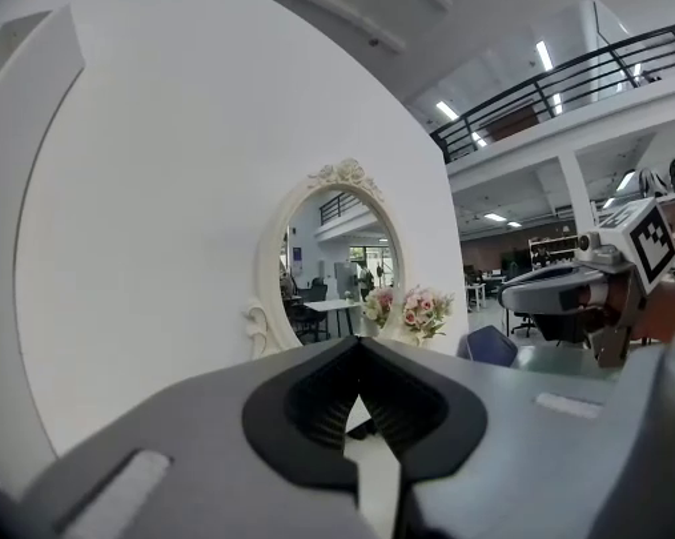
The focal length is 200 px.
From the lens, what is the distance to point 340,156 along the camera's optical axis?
0.633m

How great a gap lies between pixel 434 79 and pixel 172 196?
5.232 meters

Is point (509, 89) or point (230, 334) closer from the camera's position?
point (230, 334)

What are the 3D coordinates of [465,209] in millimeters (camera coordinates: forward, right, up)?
(3980, 2962, 1346)

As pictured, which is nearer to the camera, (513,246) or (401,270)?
(401,270)

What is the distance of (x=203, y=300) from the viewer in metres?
0.422

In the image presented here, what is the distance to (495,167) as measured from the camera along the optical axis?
209.1 cm

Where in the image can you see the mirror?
(333,260)

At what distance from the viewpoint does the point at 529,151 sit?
160.7 cm

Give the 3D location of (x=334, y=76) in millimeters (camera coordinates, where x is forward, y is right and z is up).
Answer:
(651, -29, 845)

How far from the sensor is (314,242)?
1.920 feet

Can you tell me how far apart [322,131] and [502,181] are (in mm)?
3278

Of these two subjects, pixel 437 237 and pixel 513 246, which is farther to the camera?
pixel 513 246

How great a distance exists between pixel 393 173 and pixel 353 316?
61.0cm

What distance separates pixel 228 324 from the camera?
445mm

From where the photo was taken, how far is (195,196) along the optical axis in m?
0.414

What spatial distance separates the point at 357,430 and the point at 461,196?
387.8cm

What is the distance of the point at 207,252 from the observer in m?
0.429
